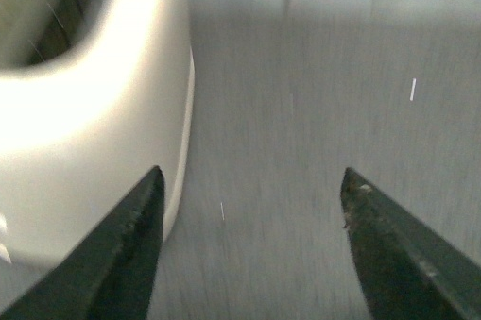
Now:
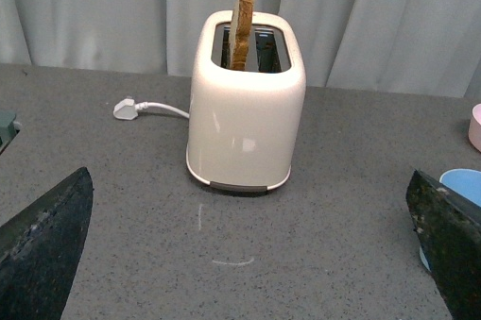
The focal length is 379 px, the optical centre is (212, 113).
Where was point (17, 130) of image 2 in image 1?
out of view
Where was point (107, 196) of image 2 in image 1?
out of view
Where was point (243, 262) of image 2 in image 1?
out of view
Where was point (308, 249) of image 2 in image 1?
out of view
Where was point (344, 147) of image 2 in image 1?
[294, 137]
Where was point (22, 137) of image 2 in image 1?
out of view
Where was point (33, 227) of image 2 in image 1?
on the gripper
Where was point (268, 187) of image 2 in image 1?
hidden
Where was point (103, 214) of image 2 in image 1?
out of view
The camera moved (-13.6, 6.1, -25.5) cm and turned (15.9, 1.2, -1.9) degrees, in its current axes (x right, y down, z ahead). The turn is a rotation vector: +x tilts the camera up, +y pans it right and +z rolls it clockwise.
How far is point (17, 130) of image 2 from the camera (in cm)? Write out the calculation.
Match in image 1: out of view, so can't triangulate
Depth by eye ≈ 58.7 cm
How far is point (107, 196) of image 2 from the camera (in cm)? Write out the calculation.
Match in image 1: out of view, so can't triangulate
Depth by eye ≈ 46.0 cm
